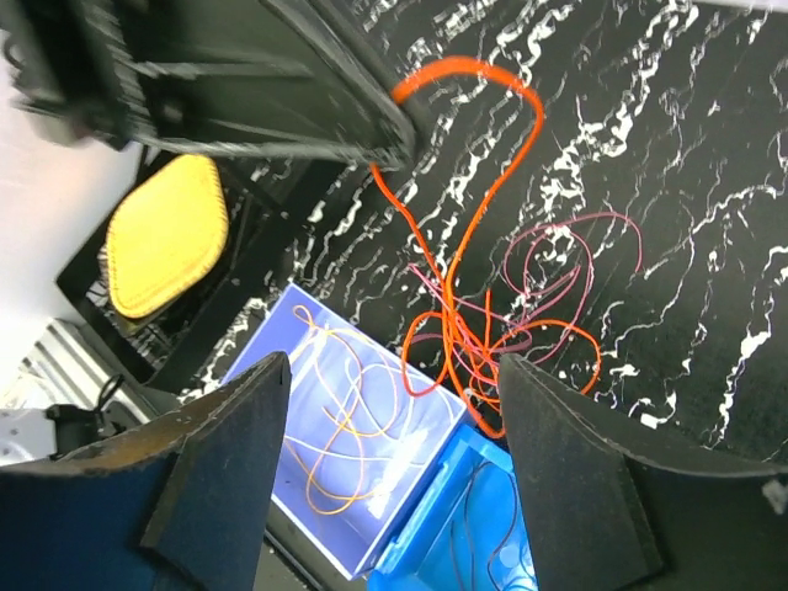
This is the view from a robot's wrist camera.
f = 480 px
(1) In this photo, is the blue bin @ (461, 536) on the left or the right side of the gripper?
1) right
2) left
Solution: 1)
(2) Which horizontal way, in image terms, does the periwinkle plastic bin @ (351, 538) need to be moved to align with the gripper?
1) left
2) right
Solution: 2)
